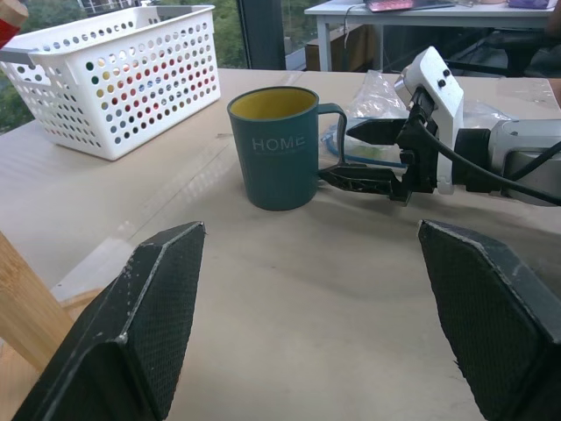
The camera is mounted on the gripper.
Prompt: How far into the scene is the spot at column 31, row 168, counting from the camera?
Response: About 0.451 meters.

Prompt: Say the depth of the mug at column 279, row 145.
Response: About 0.288 meters.

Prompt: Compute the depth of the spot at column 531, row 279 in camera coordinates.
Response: About 0.065 meters.

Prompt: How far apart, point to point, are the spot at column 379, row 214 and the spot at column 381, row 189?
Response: About 0.024 meters.

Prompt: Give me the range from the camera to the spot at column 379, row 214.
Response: About 0.310 meters.

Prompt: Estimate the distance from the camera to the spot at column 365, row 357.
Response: About 0.208 meters.

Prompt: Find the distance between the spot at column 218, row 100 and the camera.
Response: About 0.578 meters.

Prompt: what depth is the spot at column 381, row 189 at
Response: About 0.300 meters.

